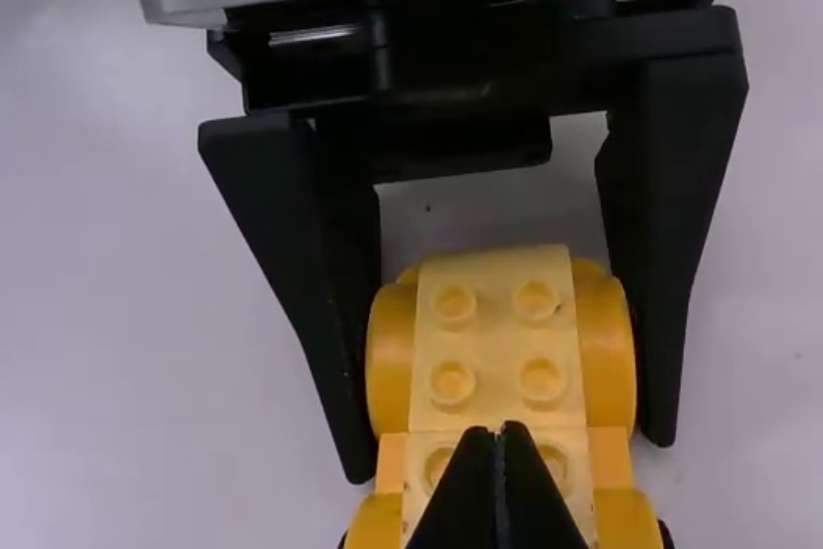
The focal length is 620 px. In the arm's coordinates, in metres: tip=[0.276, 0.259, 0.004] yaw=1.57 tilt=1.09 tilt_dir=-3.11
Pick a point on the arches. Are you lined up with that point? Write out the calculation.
Arches: pixel (391, 358)
Going straight down, the gripper lands at: (508, 520)
Error right in the image ≈ -0.019 m
Error up in the image ≈ 0.021 m
Image right, in the arm's axes = (cos(yaw), sin(yaw)) = (cos(1.57), sin(1.57)) = (0.001, 1.000)
Image up, in the arm's axes = (-sin(yaw), cos(yaw)) = (-1.000, 0.001)
Move = error right · image right + error up · image up = -0.019 · (0.001, 1.000) + 0.021 · (-1.000, 0.001) = (-0.021, -0.019) m
Target = tip + move = (0.276, 0.259) + (-0.021, -0.019) = (0.255, 0.240) m
Length of the move = √((-0.021)² + (-0.019)²) = 0.028 m
Lined up (within 0.02 m)? 0.028 ≥ 0.02, so no
